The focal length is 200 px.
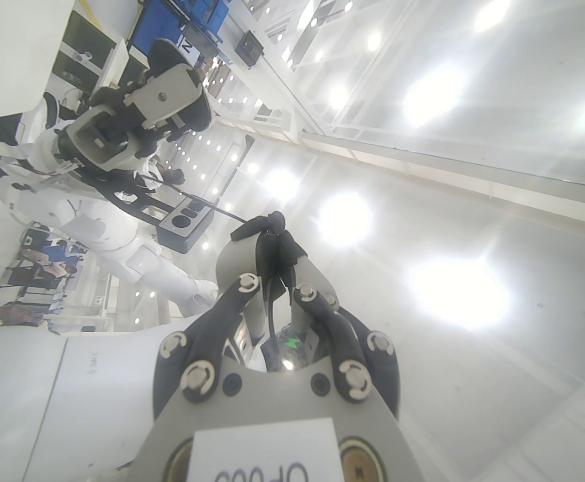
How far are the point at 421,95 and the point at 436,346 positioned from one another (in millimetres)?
3854

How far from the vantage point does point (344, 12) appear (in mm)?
4489

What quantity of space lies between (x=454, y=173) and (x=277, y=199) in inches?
138.77

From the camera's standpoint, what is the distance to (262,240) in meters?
0.11

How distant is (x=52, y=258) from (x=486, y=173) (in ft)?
24.43

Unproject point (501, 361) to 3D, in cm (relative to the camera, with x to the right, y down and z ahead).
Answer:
(246.7, 136.8, 228.9)

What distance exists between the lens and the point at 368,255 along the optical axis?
366.4cm

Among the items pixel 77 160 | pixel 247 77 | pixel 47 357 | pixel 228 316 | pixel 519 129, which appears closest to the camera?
pixel 228 316

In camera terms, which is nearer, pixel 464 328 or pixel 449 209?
pixel 464 328

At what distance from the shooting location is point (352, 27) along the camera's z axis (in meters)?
4.37

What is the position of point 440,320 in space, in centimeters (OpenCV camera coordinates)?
(218.6, 110.7, 279.8)

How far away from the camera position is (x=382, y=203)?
3.71 meters

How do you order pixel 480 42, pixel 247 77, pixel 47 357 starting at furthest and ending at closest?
pixel 247 77
pixel 480 42
pixel 47 357

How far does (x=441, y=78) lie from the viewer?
3131 mm

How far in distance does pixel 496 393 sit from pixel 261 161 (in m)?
6.20

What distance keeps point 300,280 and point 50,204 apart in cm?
30.4

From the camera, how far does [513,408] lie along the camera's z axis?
84.25 inches

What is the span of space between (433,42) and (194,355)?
5.16 metres

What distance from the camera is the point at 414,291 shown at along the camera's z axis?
3.08 meters

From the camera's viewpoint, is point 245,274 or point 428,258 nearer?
point 245,274

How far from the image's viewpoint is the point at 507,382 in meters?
2.21

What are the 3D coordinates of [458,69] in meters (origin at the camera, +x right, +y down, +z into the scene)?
(2.586, -2.488, 2.982)
